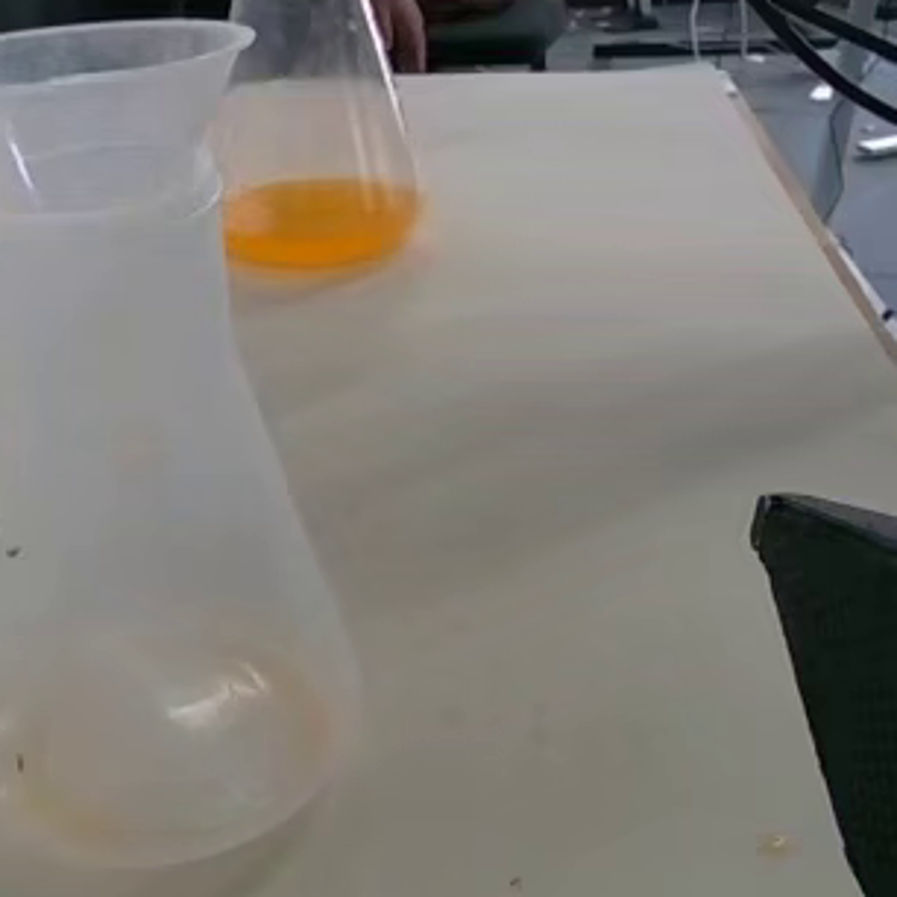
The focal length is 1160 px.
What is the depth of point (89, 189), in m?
0.159
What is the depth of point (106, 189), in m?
0.159
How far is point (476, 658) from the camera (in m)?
0.274
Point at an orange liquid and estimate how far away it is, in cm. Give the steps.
Position in the image: (297, 221)
Opposite edges: (323, 180), (323, 268)
Size in pixels = 268 - 180 = 88 px
True size ≈ 3.7 cm
Depth = focal length · true size / size in pixels = 1160 · 3.7 / 88 = 48.8 cm
